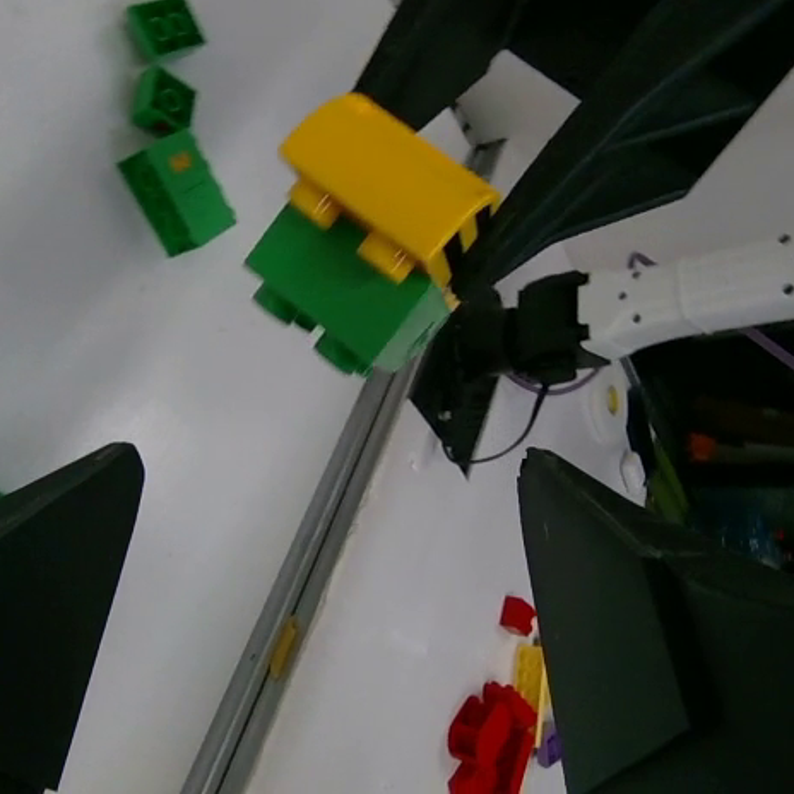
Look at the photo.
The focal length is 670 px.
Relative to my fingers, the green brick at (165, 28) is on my left.
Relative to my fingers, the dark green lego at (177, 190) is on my left.
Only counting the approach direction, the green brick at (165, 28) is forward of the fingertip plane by 34.5 centimetres.
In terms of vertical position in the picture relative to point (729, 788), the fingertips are further up.
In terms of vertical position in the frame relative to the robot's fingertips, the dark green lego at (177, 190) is further up.
